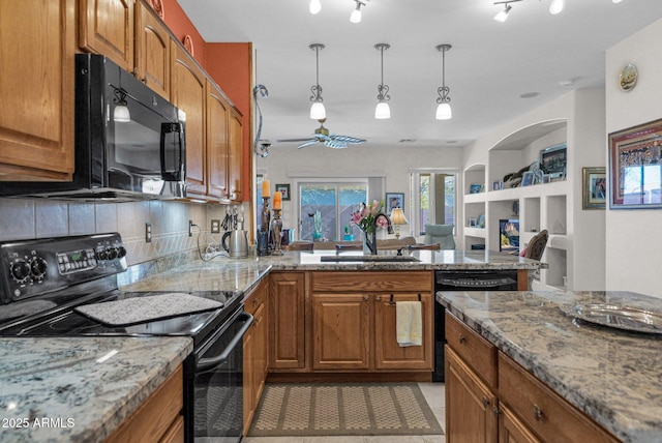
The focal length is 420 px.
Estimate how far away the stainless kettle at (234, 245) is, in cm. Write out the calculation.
Opposite edges: (236, 228), (236, 258)
Physical size ≈ 22.6 cm
Apparent size = 258 - 228 = 30 px
Depth = focal length × physical size / apparent size = 420 × 22.6 / 30 = 316.4 cm
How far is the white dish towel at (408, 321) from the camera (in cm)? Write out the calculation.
Opposite edges: (408, 301), (409, 346)
Physical size ≈ 30.8 cm
Apparent size = √((409 - 408)² + (346 - 301)²) = 45 px
Depth = focal length × physical size / apparent size = 420 × 30.8 / 45 = 287.5 cm
